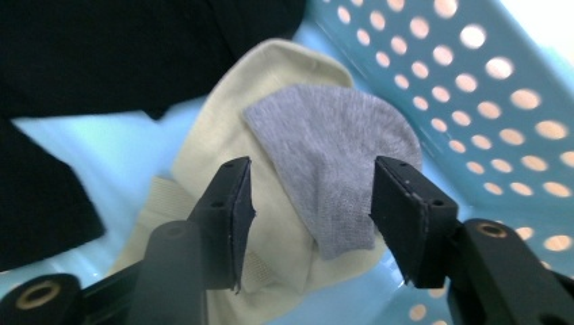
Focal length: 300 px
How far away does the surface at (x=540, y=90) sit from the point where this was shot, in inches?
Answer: 4.0 inches
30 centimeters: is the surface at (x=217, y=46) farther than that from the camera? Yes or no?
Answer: No
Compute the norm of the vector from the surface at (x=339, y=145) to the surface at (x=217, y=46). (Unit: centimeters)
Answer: 7.5 centimeters
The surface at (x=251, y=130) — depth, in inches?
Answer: 5.9 inches
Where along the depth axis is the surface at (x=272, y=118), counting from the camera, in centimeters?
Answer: 14.4 centimeters
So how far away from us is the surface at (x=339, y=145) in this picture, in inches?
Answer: 5.7 inches
